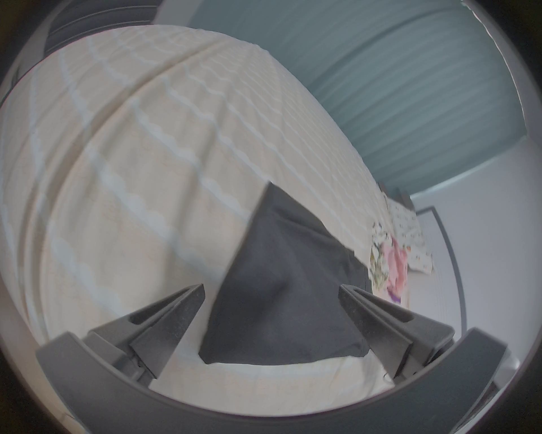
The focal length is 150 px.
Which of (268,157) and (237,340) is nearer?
(237,340)

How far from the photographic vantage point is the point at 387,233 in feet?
1.61

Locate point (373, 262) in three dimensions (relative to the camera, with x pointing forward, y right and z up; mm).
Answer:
(389, 324, -142)

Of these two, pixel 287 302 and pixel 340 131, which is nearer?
pixel 287 302

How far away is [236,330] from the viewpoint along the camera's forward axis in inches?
4.45

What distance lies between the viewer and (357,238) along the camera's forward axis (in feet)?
1.24

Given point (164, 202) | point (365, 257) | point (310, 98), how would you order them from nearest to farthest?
point (164, 202)
point (365, 257)
point (310, 98)

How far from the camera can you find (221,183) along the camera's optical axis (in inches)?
6.72

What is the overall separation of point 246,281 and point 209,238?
0.06 m

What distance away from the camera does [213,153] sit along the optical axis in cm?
17.5

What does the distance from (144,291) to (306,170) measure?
335mm

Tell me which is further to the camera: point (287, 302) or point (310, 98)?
point (310, 98)

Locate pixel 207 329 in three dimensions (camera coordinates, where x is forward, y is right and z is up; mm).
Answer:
(103, -55, -99)

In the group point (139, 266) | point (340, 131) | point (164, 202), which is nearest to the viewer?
point (139, 266)

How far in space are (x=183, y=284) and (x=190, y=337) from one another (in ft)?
0.15

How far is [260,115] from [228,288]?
0.32 meters

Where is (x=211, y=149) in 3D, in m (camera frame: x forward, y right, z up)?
(0.175, -0.077, 0.089)

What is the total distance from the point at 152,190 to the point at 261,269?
0.454 ft

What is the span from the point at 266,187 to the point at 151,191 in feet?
0.47

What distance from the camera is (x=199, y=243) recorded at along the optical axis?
132 millimetres

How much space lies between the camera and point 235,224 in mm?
165

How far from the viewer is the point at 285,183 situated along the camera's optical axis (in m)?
0.25

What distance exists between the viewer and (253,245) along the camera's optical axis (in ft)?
0.53
